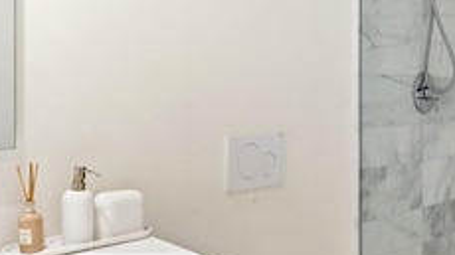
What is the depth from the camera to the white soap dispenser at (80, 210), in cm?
113.9
